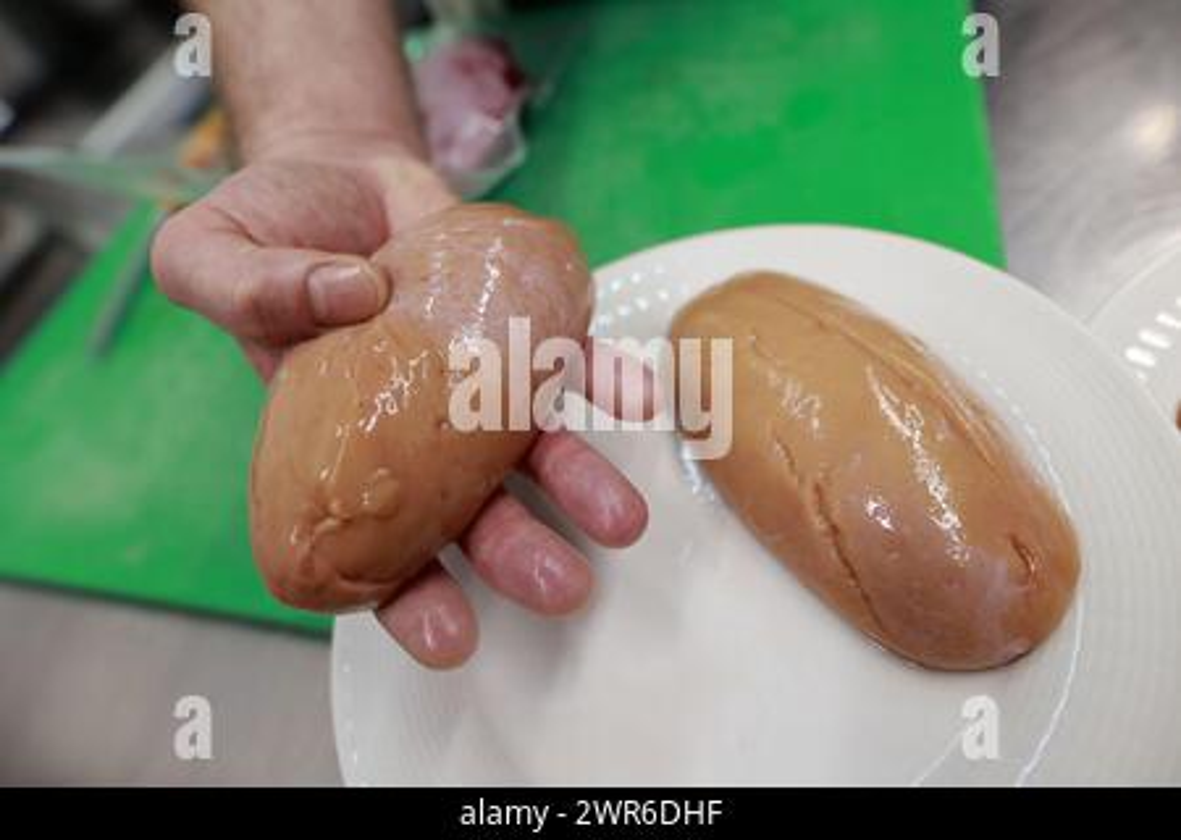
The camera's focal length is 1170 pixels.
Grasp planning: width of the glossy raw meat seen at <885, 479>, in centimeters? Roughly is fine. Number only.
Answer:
8
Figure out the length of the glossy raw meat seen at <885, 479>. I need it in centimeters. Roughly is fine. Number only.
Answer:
16
